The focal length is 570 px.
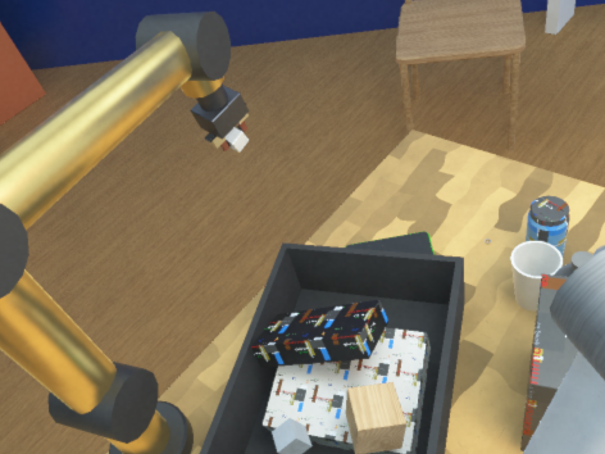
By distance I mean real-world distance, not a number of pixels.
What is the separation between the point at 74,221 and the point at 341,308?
2.04m

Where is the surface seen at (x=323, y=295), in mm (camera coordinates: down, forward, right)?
(124, 1029, 38)

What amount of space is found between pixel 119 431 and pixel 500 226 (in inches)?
28.72

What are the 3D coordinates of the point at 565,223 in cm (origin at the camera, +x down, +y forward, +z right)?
(-0.5, 89.2, 41.0)

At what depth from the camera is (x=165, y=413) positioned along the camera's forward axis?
0.90m

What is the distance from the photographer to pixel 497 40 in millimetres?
1972

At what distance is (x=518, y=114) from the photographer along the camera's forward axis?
2.39 m

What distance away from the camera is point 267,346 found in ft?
2.73

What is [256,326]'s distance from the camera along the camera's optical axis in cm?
87.4

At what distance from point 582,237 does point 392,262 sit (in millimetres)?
352

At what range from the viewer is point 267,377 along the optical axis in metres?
0.93

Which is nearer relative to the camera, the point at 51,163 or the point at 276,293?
the point at 51,163

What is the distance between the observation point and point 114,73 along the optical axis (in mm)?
730

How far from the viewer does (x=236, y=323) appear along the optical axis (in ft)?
3.39

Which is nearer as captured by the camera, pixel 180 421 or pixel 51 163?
pixel 51 163

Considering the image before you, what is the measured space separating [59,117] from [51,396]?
36.8cm
